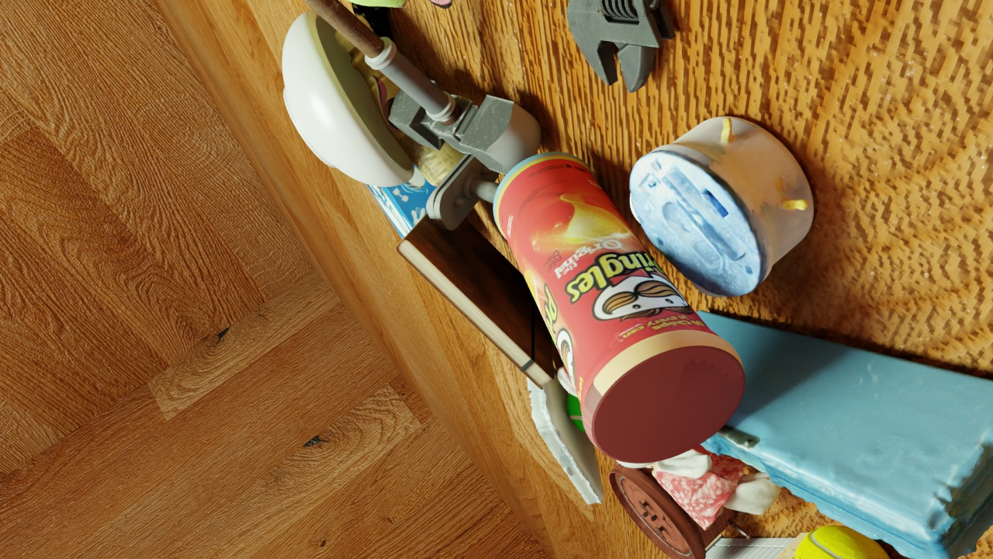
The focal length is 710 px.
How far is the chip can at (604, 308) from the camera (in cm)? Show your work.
Edges: (498, 186), (704, 441)
True size across the line of sight ≈ 20.4 cm
Apparent size = sqrt((704 - 498)^2 + (441 - 186)^2) = 328 px
Distance = focal length * true size / apparent size = 710 * 20.4 / 328 = 44.2 cm
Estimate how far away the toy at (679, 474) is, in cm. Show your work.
Edges: (558, 377), (780, 491)
True size across the line of sight ≈ 20.8 cm
Apparent size = sqrt((780 - 558)^2 + (491 - 377)^2) = 250 px
Distance = focal length * true size / apparent size = 710 * 20.8 / 250 = 59.1 cm
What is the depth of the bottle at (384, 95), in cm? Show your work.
Edges: (335, 34), (459, 161)
True size across the line of sight ≈ 16.5 cm
Apparent size = sqrt((459 - 335)^2 + (161 - 34)^2) = 177 px
Distance = focal length * true size / apparent size = 710 * 16.5 / 177 = 66.2 cm
